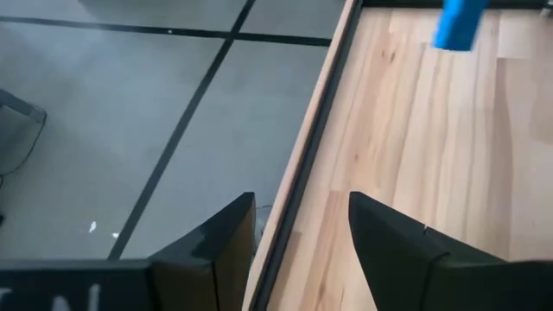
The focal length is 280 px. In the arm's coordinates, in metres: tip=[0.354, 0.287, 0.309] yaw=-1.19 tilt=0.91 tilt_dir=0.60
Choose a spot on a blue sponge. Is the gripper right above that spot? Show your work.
Blue sponge: pixel (455, 33)
Where the gripper would land: (352, 288)
Gap right in the picture ≈ 0.111 m
Gap up in the picture ≈ 0.151 m
Picture right, in the arm's axes = (cos(yaw), sin(yaw)) = (cos(-1.19), sin(-1.19)) = (0.372, -0.928)
Picture up, in the arm's axes = (-sin(yaw), cos(yaw)) = (0.928, 0.372)
Move = gap right × picture right + gap up × picture up = 0.111 × (0.372, -0.928) + 0.151 × (0.928, 0.372) = (0.181, -0.047) m
Target = tip + move = (0.354, 0.287) + (0.181, -0.047) = (0.535, 0.240) m
Distance to move = √(0.181² + (-0.047)²) = 0.187 m
Lined up (within 0.02 m)? 0.187 ≥ 0.02, so no
